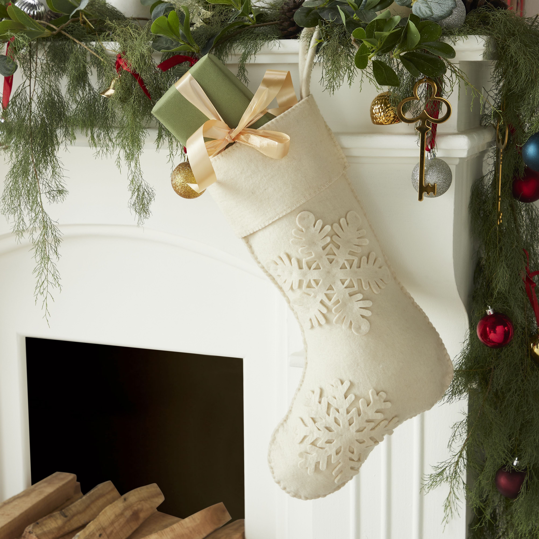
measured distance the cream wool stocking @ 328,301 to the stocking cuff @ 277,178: 15 cm
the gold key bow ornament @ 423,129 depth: 96 cm
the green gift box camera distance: 96 cm
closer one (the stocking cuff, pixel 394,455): The stocking cuff
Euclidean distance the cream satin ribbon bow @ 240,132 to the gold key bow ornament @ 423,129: 21 cm
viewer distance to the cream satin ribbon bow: 95 cm
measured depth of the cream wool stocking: 98 cm
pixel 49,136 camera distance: 111 cm
